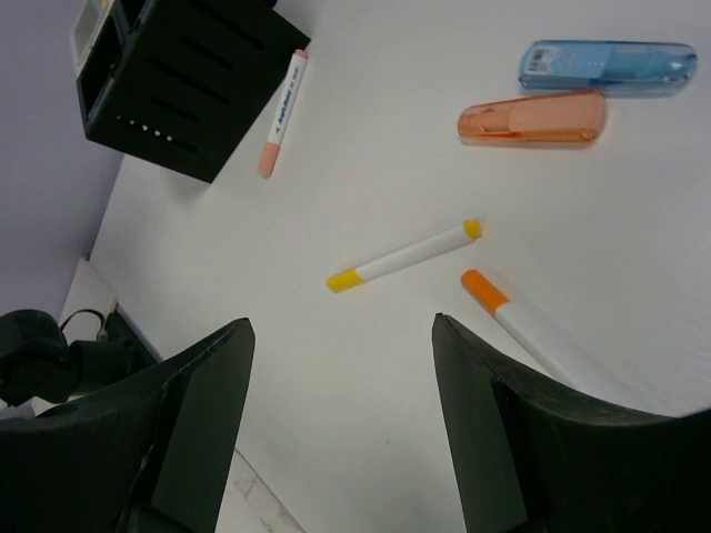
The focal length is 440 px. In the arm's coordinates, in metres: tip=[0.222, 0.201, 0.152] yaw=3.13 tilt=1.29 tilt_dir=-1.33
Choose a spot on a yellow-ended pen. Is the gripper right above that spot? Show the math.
Yellow-ended pen: at (468, 232)
Spot straight below the gripper: (501, 359)
Offset right in the image ≈ -0.007 m
Offset up in the image ≈ 0.075 m
Image right, in the arm's axes = (cos(yaw), sin(yaw)) = (cos(3.13), sin(3.13)) = (-1.000, 0.012)
Image up, in the arm's axes = (-sin(yaw), cos(yaw)) = (-0.012, -1.000)
Move = offset right × image right + offset up × image up = -0.007 × (-1.000, 0.012) + 0.075 × (-0.012, -1.000) = (0.006, -0.075) m
New position = tip + move = (0.222, 0.201) + (0.006, -0.075) = (0.228, 0.126) m
Length of the move = √(0.006² + (-0.075)²) = 0.075 m
Lined up (within 0.02 m)? 0.075 ≥ 0.02, so no
